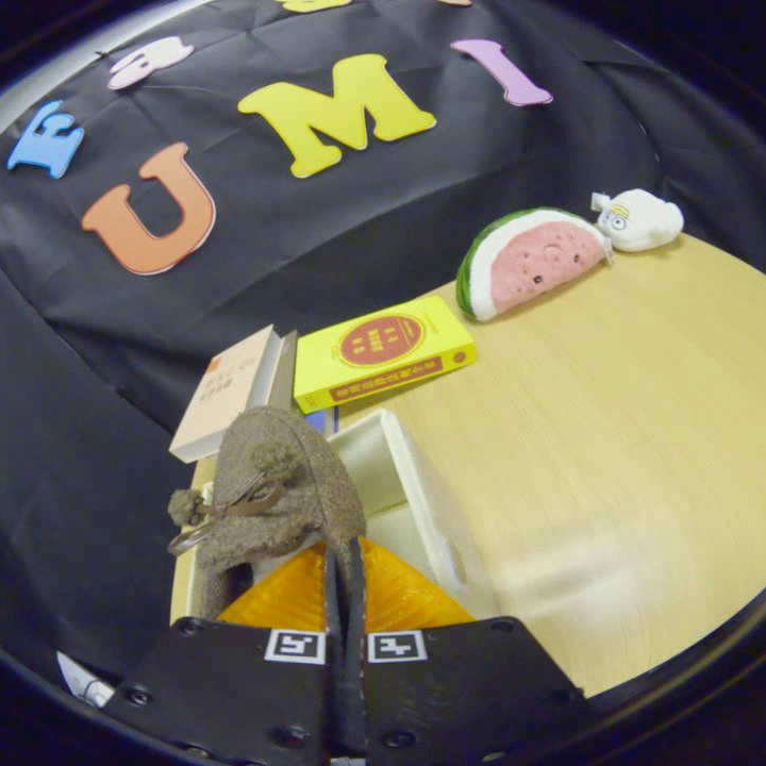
Splitting the photo down the middle, which half would be wrong to throw away if the watermelon plush is needed, right or left? right
To set a sponge in the same half of the image as the watermelon plush, should the robot put it in the left or right half? right
